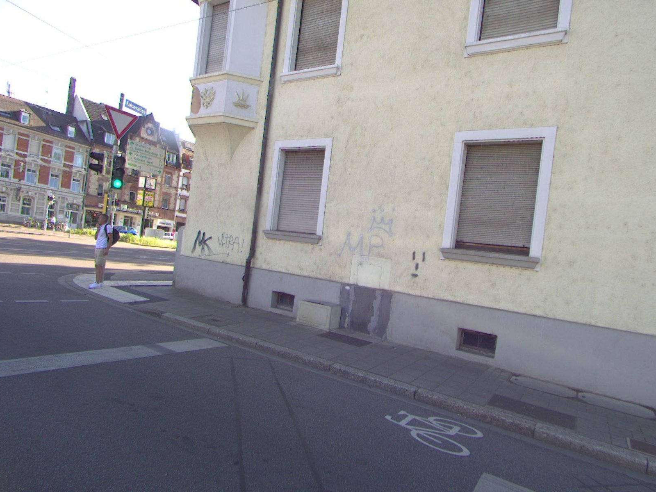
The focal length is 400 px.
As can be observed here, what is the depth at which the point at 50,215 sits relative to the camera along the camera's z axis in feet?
175

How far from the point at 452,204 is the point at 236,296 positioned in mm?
5190

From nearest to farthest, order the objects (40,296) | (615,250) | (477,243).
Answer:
(615,250), (477,243), (40,296)

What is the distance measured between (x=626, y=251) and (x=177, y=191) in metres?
69.1

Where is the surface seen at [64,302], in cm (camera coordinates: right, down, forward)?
(-495, 102, 782)

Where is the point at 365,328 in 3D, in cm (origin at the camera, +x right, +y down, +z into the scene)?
(70, 145, 736)

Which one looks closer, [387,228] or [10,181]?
[387,228]

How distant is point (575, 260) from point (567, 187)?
1047 millimetres

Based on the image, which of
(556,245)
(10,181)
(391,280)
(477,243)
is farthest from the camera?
(10,181)

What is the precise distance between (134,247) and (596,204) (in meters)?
29.3

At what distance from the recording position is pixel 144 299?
8994 mm

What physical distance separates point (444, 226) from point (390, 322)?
1.87 metres

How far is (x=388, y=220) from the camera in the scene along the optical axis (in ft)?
24.2

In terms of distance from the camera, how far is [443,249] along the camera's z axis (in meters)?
6.68

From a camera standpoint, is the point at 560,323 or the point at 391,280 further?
the point at 391,280

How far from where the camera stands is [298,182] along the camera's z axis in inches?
346

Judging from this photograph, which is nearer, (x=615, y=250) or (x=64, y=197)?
(x=615, y=250)

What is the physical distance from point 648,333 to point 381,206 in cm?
440

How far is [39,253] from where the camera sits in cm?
1627

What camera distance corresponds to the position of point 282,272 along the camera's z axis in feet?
28.4

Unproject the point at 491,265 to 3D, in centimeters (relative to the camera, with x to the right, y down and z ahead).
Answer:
(260, 30, 632)

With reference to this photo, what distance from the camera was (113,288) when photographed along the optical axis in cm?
991

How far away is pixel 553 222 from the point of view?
19.3 feet
